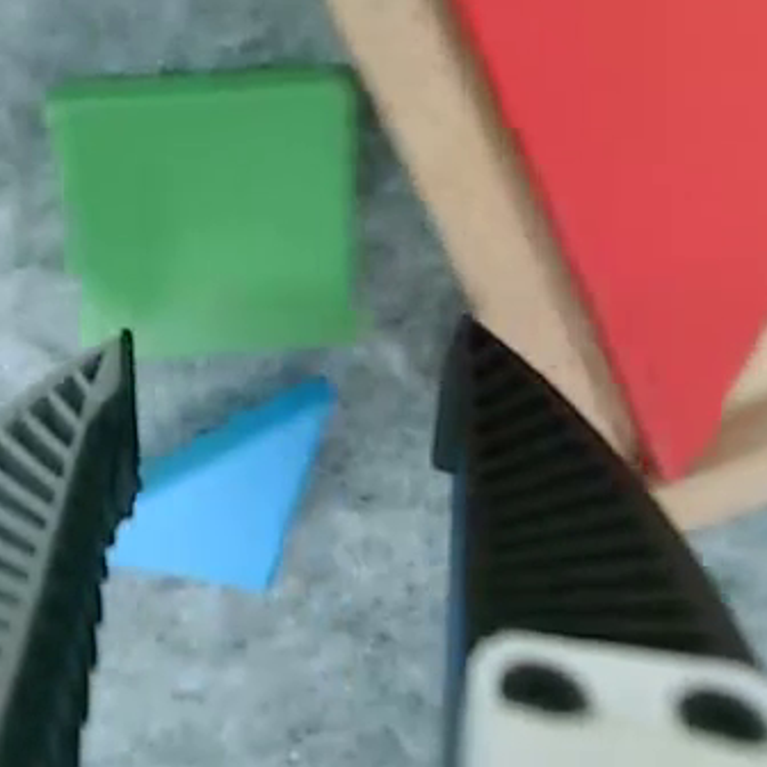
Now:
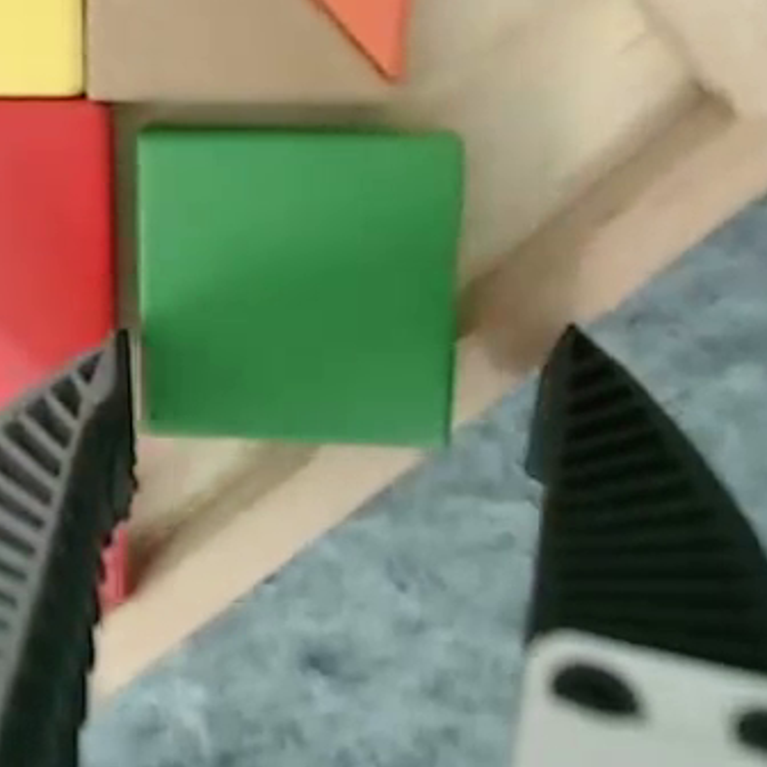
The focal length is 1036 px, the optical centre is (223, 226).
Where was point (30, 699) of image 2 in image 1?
on the gripper
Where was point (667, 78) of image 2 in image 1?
out of view
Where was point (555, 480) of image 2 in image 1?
on the gripper
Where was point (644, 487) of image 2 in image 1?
on the gripper
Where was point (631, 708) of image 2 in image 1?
on the gripper
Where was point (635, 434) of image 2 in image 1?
on the gripper
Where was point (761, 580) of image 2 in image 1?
on the gripper
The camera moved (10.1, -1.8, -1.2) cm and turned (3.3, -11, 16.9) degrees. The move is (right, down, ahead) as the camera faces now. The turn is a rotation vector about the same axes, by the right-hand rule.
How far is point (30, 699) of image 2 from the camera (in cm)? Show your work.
Same point in image 1: it moves with the camera, so can't triangulate
Depth ≈ 8.0 cm
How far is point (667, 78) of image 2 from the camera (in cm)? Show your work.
Same point in image 1: out of view, so can't triangulate
Depth ≈ 11.6 cm
